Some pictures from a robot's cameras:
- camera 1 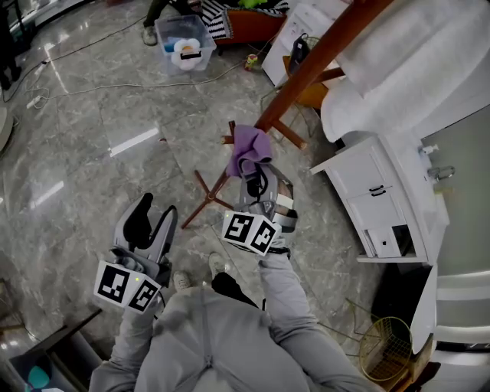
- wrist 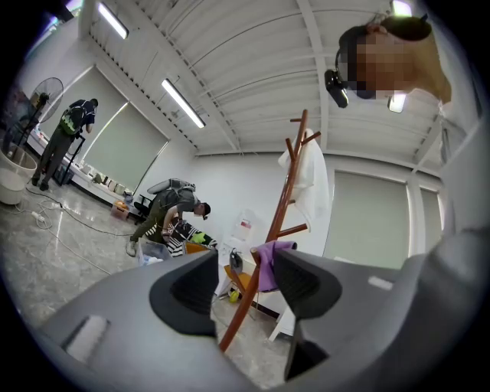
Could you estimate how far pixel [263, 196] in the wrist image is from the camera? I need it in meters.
approximately 2.03 meters

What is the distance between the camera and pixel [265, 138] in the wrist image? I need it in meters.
approximately 2.26 meters

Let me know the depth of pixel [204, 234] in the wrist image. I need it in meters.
approximately 2.02 meters

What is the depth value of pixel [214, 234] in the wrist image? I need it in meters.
approximately 2.07 meters

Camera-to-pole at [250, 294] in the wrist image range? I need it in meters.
approximately 0.27 meters

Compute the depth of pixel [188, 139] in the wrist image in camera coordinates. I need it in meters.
approximately 3.29 meters

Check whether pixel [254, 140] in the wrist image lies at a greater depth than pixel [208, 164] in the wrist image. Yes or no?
no

